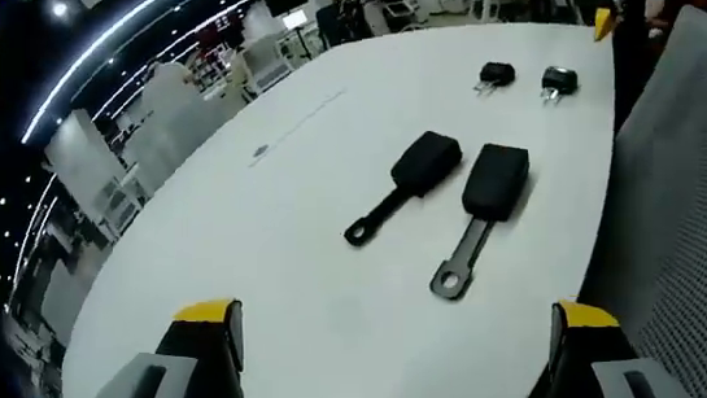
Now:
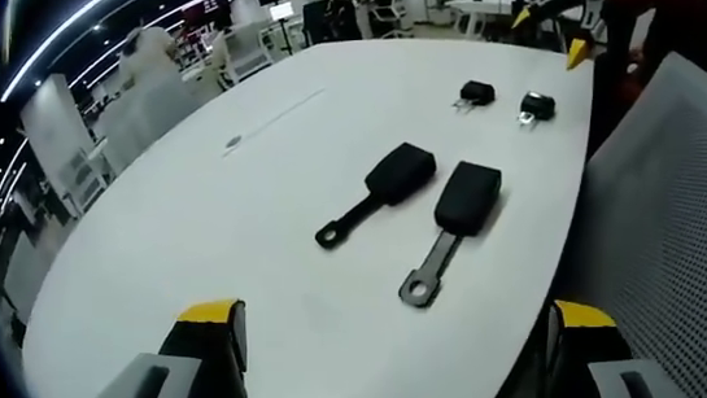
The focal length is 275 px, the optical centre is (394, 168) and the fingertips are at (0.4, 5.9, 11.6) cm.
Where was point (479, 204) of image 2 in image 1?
[508, 186]
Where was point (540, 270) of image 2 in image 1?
[577, 250]
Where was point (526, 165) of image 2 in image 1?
[553, 142]
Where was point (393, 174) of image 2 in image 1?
[418, 164]
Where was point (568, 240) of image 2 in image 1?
[604, 217]
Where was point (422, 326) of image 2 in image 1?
[454, 319]
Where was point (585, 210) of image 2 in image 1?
[618, 184]
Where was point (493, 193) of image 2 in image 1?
[522, 174]
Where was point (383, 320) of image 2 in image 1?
[413, 316]
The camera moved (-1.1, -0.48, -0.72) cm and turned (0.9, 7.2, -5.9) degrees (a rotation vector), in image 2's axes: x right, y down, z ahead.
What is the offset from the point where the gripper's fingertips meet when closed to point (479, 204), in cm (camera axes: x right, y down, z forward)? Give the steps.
Match in image 1: (508, 186)
Lens distortion: too large to triangulate
Depth ≈ 24.4 cm
Right of the camera ≈ 7.9 cm
Down from the camera ≈ 3.2 cm
Offset = (right, down, depth) − fingertips = (7.9, 3.2, 24.4) − (0.4, 5.9, 11.6) = (7.5, -2.7, 12.8) cm
Between the fingers? no
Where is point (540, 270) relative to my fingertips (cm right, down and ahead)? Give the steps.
Match in image 1: (577, 250)
Lens distortion: too large to triangulate
Depth ≈ 20.6 cm
Right of the camera ≈ 12.9 cm
Down from the camera ≈ 8.9 cm
Offset = (right, down, depth) − fingertips = (12.9, 8.9, 20.6) − (0.4, 5.9, 11.6) = (12.5, 3.0, 9.0) cm
Between the fingers? no
